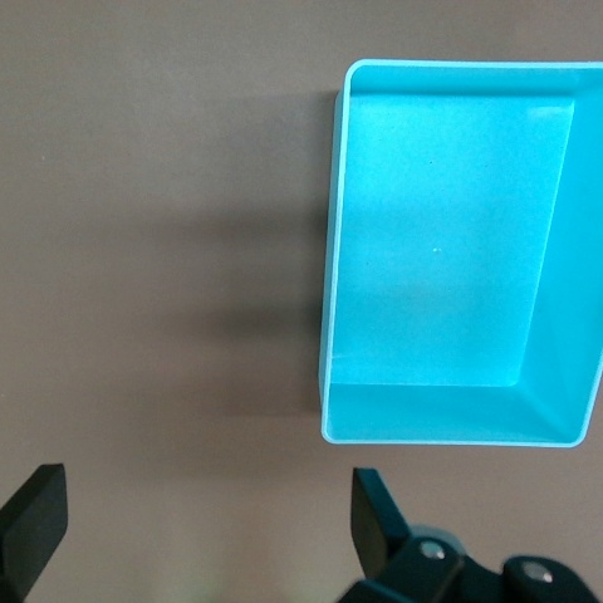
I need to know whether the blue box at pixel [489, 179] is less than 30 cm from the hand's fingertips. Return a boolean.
false
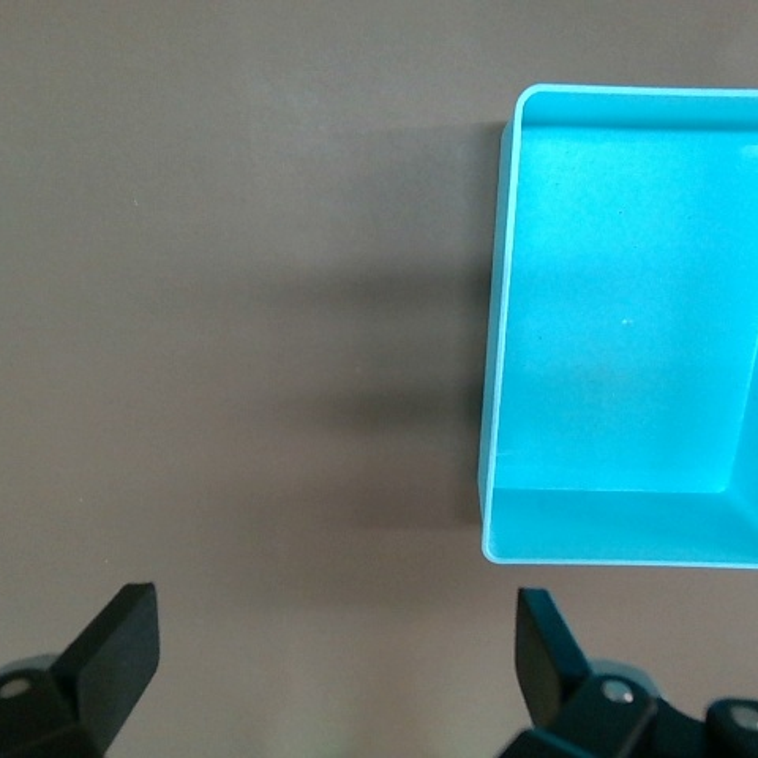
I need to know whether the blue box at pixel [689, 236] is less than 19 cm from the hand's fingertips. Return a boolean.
false
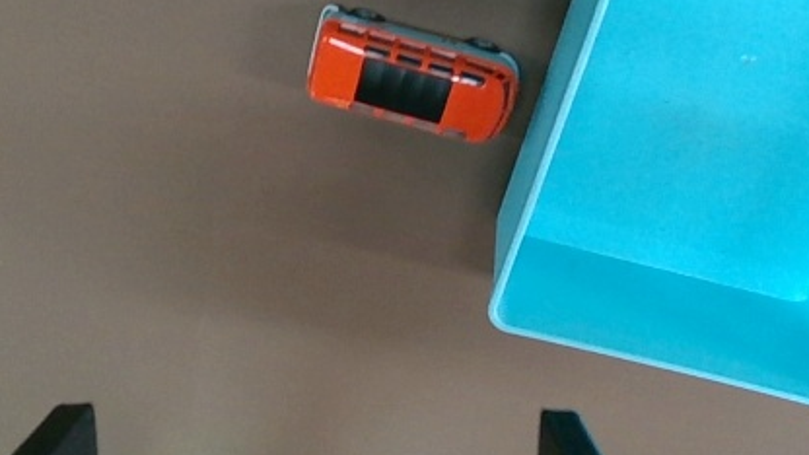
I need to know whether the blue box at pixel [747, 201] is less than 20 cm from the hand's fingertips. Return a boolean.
false
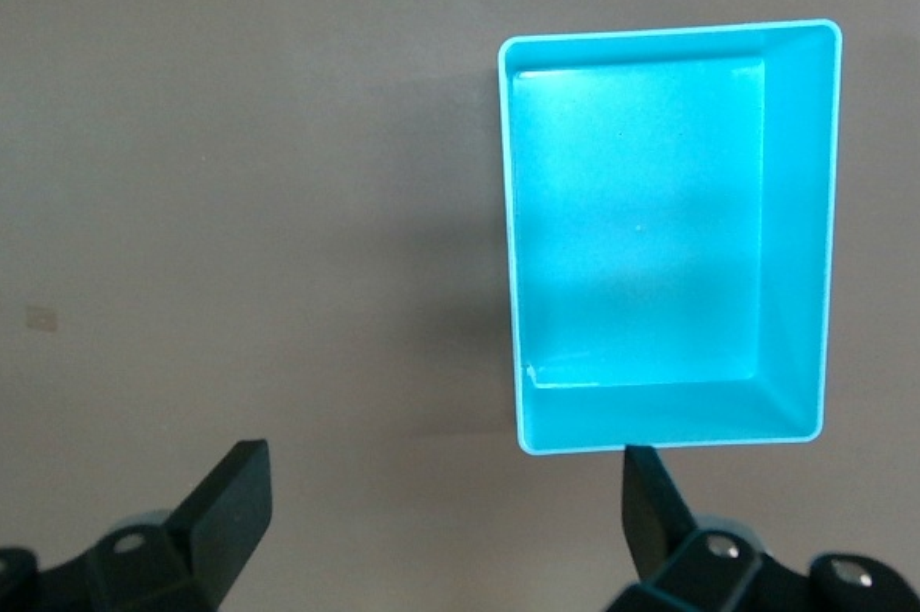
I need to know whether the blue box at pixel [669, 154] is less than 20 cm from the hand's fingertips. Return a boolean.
false
